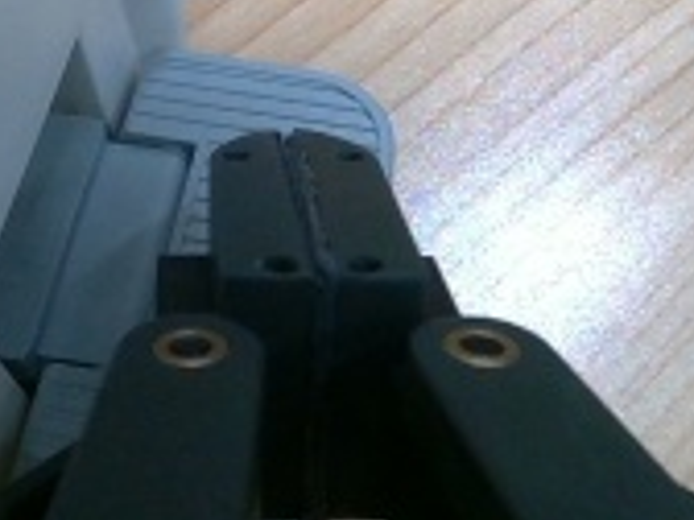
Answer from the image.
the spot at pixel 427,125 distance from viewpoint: 14.1 centimetres
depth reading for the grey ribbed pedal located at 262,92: 12.6 centimetres
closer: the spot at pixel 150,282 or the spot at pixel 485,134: The spot at pixel 150,282
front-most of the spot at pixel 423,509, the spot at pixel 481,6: The spot at pixel 423,509
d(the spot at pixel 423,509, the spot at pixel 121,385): 2.6 centimetres
